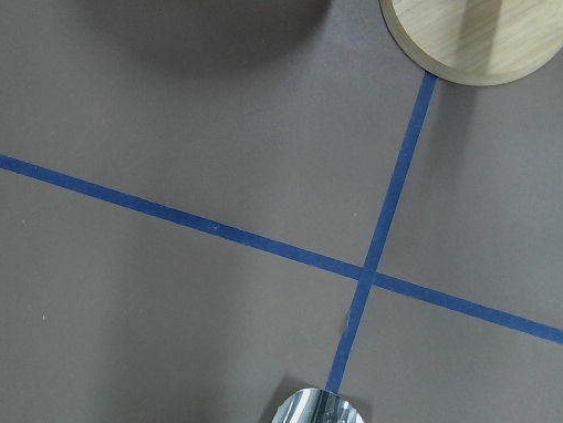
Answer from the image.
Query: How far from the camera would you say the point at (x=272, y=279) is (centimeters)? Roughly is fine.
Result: The depth is 38cm.
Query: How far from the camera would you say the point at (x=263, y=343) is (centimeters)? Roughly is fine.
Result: The point at (x=263, y=343) sits about 38cm away.
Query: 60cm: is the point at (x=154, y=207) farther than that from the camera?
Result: nope
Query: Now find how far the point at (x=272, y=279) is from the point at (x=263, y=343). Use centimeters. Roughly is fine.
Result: Close to 5cm.
